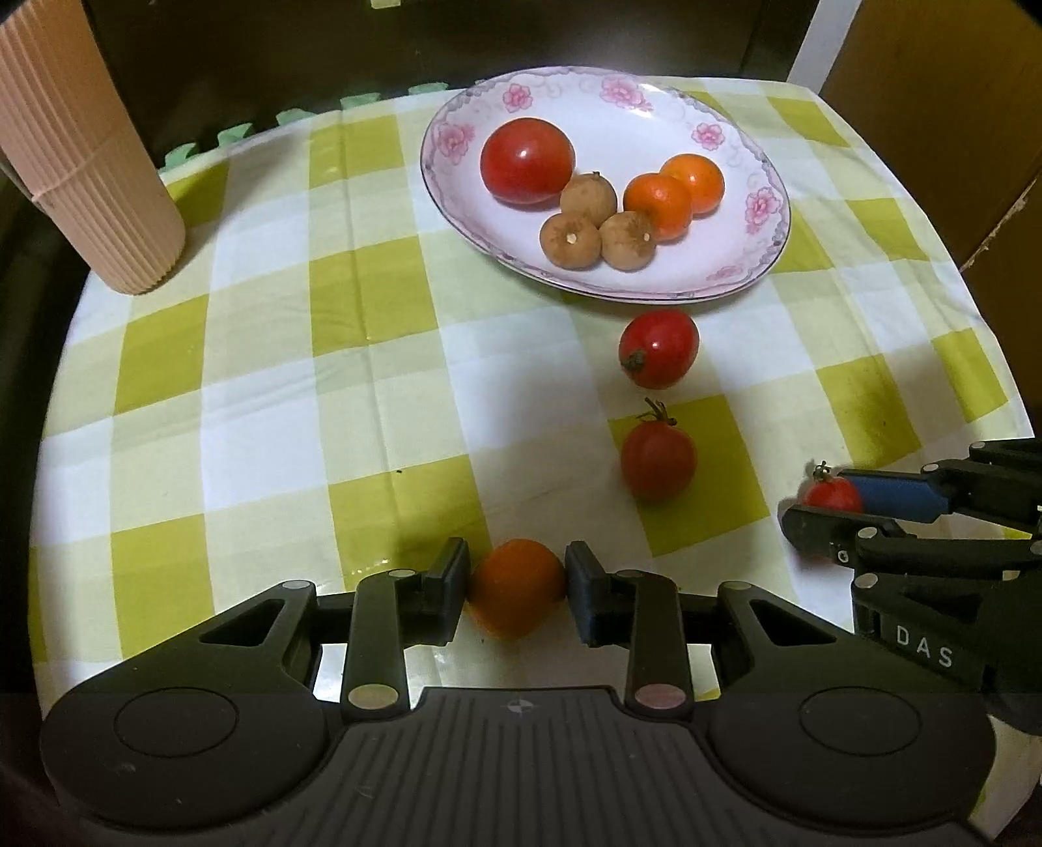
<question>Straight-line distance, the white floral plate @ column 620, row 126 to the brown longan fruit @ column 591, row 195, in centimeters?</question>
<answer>9.6</answer>
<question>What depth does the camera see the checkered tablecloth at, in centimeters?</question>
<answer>18.6</answer>
